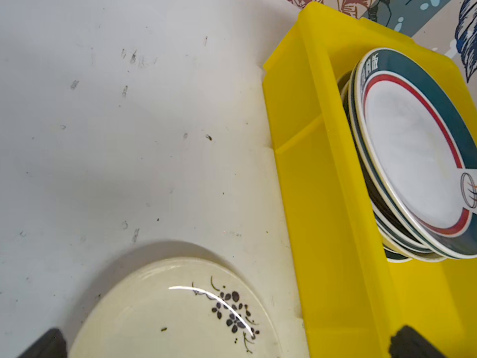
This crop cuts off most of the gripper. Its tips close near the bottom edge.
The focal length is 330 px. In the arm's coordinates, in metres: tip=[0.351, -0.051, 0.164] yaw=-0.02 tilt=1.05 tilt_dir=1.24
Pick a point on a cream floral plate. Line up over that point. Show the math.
Cream floral plate: pixel (177, 356)
Spot straight below the gripper: (111, 351)
Gap right in the image ~ 0.044 m
Gap up in the image ~ -0.003 m
Image right, in the arm's axes = (cos(yaw), sin(yaw)) = (cos(-0.02), sin(-0.02)) = (1.000, -0.020)
Image up, in the arm's axes = (-sin(yaw), cos(yaw)) = (0.020, 1.000)
Move = gap right * image right + gap up * image up = 0.044 * (1.000, -0.020) + (-0.003) * (0.020, 1.000) = (0.044, -0.004) m
Target = tip + move = (0.351, -0.051) + (0.044, -0.004) = (0.395, -0.055) m
Length of the move = sqrt(0.044**2 + (-0.004)**2) = 0.044 m
Lined up before the move (within 0.02 m)? 0.044 >= 0.02, so no
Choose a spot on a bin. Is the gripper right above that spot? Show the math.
Bin: pixel (320, 223)
Spot straight below the gripper: (111, 351)
Gap right in the image ~ 0.139 m
Gap up in the image ~ 0.082 m
Image right, in the arm's axes = (cos(yaw), sin(yaw)) = (cos(-0.02), sin(-0.02)) = (1.000, -0.020)
Image up, in the arm's axes = (-sin(yaw), cos(yaw)) = (0.020, 1.000)
Move = gap right * image right + gap up * image up = 0.139 * (1.000, -0.020) + 0.082 * (0.020, 1.000) = (0.141, 0.079) m
Target = tip + move = (0.351, -0.051) + (0.141, 0.079) = (0.492, 0.028) m
Length of the move = sqrt(0.141**2 + 0.079**2) = 0.162 m
Lined up (within 0.02 m)? 0.162 >= 0.02, so no
